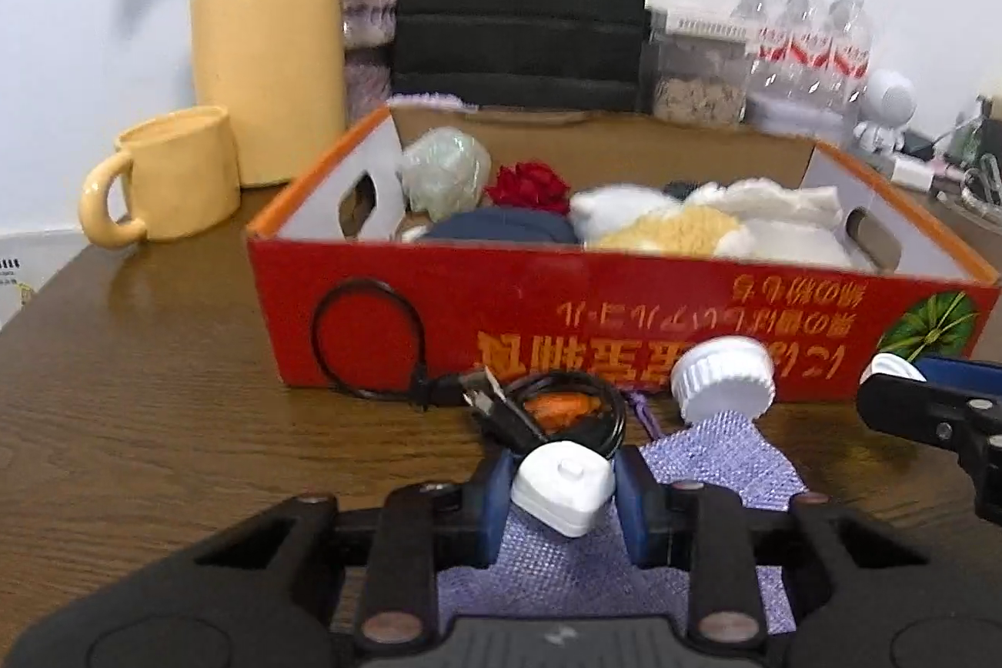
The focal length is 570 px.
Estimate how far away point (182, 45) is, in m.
0.572
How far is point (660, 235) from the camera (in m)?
0.246
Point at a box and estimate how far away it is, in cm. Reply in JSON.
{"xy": [639, 335], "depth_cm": 21.3}
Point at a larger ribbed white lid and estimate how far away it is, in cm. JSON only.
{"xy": [724, 382], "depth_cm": 20.2}
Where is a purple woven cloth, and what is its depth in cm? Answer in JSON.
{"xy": [724, 466], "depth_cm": 19.4}
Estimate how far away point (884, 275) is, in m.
0.201
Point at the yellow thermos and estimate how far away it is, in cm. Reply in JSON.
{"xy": [270, 24], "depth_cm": 35.7}
